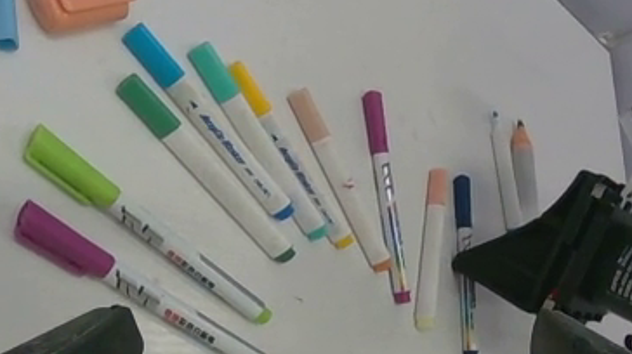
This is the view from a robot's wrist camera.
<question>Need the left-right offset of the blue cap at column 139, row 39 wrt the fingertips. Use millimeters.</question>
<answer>97 mm to the left</answer>
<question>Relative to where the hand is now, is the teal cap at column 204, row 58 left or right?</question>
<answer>left</answer>
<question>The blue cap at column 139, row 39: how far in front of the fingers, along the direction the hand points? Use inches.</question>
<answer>7.5 in</answer>
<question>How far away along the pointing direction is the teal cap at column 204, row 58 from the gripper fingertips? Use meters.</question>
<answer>0.207 m</answer>
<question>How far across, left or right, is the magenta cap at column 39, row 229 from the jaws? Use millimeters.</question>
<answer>117 mm to the left</answer>
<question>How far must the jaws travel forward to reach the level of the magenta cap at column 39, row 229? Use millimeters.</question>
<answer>85 mm</answer>
